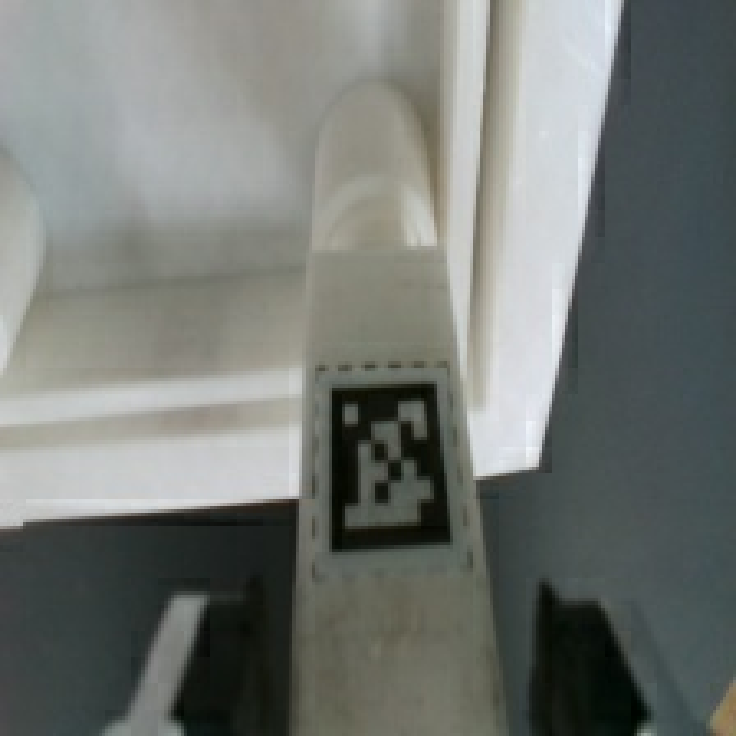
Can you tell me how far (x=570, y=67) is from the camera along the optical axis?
0.112m

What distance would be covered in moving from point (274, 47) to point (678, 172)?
0.122 meters

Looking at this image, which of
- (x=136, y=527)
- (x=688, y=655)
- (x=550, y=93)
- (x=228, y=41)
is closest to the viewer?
(x=550, y=93)

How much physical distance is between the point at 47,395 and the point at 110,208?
1.40 inches

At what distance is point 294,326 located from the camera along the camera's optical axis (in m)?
0.160

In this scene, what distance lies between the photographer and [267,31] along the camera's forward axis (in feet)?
0.448

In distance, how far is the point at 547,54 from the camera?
11.1 cm

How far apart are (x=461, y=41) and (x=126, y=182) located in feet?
0.331

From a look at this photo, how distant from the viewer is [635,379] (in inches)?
7.70

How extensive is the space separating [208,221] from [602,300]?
0.131 m

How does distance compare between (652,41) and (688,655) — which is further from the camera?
(688,655)

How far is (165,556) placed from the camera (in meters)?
0.232

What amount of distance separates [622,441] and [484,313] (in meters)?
0.101

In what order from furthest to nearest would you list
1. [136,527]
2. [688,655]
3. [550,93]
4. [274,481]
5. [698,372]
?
[688,655] → [136,527] → [698,372] → [274,481] → [550,93]

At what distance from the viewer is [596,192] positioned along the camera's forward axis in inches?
6.35

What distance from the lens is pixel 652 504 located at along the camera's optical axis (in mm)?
228

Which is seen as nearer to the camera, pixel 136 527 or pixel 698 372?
pixel 698 372

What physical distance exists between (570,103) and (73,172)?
0.135m

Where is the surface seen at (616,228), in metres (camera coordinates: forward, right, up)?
(0.167, 0.078, 0.024)

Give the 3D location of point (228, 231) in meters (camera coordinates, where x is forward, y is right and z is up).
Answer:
(0.161, -0.045, 0.023)

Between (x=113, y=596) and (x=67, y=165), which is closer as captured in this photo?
(x=67, y=165)

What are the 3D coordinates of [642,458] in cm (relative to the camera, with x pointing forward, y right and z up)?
(21.4, 11.1, -2.2)

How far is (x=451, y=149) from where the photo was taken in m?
0.125
